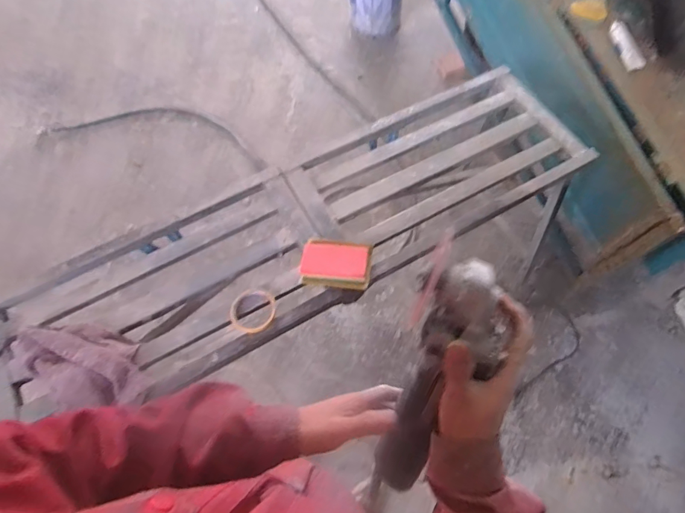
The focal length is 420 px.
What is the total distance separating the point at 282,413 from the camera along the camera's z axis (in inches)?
17.31

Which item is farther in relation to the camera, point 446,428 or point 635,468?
point 635,468

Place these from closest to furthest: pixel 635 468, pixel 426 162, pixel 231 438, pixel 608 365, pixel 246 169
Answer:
1. pixel 231 438
2. pixel 426 162
3. pixel 635 468
4. pixel 608 365
5. pixel 246 169

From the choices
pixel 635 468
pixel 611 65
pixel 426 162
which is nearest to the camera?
pixel 426 162

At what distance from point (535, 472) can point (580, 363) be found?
42.9cm

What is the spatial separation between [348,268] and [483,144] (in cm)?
48.6

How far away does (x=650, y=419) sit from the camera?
55.45 inches

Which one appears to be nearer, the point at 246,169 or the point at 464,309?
the point at 464,309

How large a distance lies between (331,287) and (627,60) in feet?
3.38

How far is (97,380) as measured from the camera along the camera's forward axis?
2.650 feet

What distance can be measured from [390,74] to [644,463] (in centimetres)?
193.5

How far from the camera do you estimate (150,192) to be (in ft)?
6.20

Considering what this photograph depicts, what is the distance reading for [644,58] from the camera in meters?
1.09

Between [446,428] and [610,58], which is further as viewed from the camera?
[610,58]

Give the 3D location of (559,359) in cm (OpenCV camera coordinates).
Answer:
(81.0, 38.6, 149.6)

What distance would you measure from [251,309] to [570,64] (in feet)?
3.72

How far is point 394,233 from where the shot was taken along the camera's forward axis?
3.073 feet

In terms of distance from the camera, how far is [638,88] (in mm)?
1036

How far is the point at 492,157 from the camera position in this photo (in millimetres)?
1208

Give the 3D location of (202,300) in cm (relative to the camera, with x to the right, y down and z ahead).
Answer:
(-30.8, 9.8, 98.3)

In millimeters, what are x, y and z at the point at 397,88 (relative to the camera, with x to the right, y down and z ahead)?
(270, -812, 2008)

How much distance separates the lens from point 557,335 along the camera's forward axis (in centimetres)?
152.2

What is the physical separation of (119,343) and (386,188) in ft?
2.10
